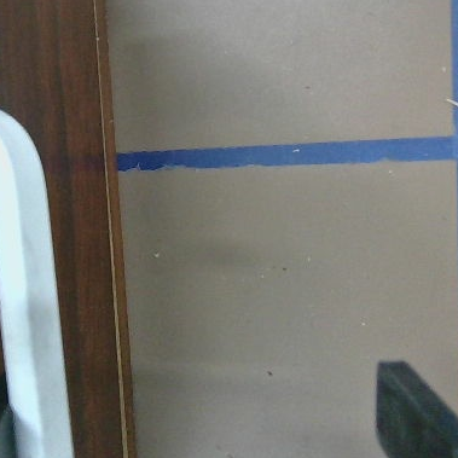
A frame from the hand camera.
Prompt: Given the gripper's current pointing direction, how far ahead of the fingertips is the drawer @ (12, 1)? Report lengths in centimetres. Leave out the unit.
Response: 5.4

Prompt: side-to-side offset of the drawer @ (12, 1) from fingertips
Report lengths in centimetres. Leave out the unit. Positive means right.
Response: -6.5

